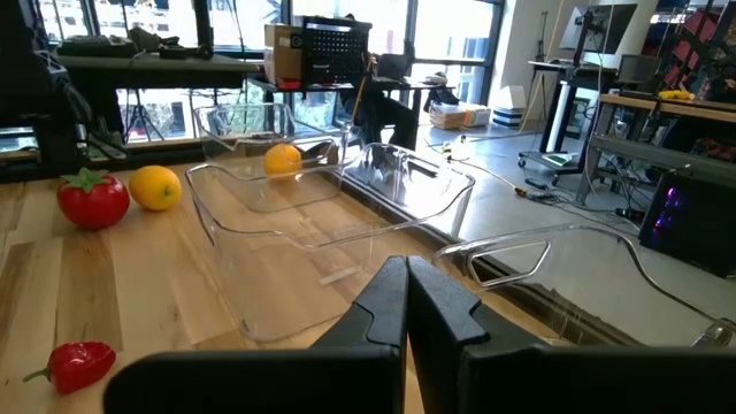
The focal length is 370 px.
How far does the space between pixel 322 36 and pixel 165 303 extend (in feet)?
7.920

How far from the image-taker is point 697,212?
2.245 meters

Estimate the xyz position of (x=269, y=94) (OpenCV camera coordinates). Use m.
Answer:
(-0.711, -0.778, 2.551)

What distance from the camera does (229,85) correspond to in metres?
1.070

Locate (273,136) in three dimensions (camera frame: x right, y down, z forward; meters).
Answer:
(-0.210, -0.151, 0.782)

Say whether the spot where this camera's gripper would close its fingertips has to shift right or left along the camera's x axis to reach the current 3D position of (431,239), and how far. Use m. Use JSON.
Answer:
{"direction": "right", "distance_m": 0.061}

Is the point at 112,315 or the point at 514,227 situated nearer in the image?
the point at 112,315

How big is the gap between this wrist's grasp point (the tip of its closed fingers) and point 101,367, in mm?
268

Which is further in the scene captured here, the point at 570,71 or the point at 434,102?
the point at 434,102

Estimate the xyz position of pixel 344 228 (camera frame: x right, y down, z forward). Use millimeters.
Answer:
(-39, 26, 495)

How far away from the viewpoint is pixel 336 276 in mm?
395

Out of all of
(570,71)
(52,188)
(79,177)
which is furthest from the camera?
(570,71)

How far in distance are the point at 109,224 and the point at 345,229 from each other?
285mm

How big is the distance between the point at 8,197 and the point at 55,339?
0.357m

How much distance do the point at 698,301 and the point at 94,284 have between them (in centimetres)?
257.8

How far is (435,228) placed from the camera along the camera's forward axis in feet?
1.562

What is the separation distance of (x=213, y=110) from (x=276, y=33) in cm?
190.8

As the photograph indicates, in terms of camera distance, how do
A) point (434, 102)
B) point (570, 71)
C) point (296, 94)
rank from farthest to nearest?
1. point (434, 102)
2. point (570, 71)
3. point (296, 94)

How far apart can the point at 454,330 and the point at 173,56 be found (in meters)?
1.200

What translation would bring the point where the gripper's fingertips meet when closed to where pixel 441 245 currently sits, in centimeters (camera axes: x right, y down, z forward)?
(7.1, 2.6, 34.5)

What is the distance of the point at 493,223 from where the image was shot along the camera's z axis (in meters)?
2.667

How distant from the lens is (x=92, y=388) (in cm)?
25.4

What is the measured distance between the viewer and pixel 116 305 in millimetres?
330

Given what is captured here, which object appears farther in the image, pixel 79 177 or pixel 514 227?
pixel 514 227

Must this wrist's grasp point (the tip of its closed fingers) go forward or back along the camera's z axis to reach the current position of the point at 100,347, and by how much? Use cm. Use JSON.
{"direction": "forward", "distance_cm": 15.6}

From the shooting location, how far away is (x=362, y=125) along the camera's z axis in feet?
10.293

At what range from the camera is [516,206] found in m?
2.975
